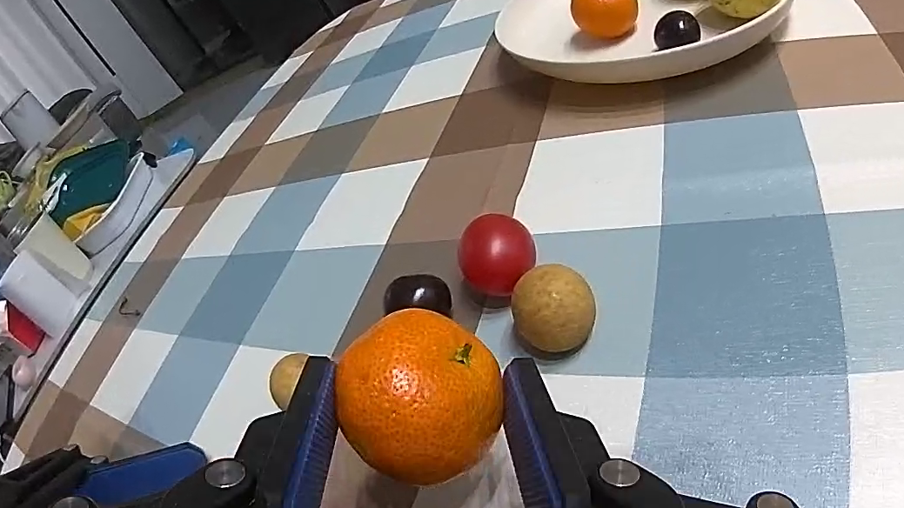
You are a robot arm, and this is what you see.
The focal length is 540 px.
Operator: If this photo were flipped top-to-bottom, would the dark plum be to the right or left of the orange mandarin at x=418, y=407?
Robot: Right.
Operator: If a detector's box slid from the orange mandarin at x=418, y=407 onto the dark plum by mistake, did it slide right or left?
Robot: Right.
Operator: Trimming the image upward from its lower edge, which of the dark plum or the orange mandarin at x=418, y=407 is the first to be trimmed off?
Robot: The orange mandarin.
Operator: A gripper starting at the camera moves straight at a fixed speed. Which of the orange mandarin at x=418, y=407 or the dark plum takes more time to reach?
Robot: The dark plum.
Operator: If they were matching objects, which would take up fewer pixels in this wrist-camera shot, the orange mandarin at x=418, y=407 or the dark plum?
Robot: The dark plum.
